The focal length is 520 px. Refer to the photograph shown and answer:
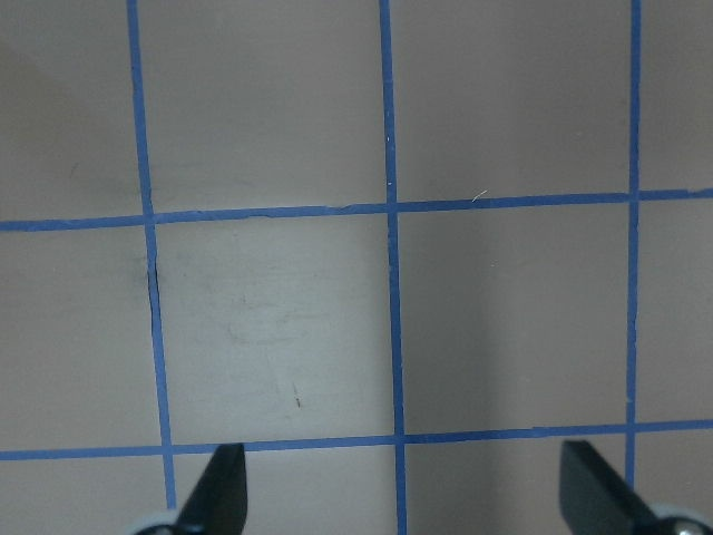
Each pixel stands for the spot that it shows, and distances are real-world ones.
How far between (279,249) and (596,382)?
0.353m

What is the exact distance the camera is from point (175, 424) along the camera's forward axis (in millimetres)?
531

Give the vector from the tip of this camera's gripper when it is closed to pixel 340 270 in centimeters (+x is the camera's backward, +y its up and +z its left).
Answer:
(-35.7, 5.5, 3.3)

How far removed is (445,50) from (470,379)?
12.90 inches

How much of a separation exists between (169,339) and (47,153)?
0.218 metres

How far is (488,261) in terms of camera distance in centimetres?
51.8

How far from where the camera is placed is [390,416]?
0.532m

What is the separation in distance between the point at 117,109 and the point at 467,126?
13.42 inches

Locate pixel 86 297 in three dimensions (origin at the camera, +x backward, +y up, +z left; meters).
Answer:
(-0.517, -0.031, 0.276)

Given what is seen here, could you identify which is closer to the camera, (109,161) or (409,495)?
(109,161)

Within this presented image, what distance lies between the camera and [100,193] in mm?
507

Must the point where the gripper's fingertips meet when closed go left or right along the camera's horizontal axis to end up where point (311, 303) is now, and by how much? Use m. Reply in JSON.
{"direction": "left", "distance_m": 0.062}

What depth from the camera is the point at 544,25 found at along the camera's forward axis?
49.6 centimetres

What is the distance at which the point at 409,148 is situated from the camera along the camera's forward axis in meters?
0.506

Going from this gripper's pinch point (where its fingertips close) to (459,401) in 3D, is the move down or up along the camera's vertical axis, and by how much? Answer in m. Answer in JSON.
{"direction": "down", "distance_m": 0.081}

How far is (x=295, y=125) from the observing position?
50.3cm

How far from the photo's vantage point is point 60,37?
492 mm

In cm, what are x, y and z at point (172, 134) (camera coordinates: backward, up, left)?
(-50.3, 12.9, 18.5)

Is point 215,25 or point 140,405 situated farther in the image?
point 140,405

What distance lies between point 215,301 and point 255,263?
5.6cm

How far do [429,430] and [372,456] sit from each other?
0.213 ft

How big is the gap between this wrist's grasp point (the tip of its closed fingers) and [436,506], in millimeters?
433

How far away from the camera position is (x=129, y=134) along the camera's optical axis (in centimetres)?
50.2

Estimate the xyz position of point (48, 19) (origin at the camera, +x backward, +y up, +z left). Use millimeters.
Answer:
(-490, 237, 300)
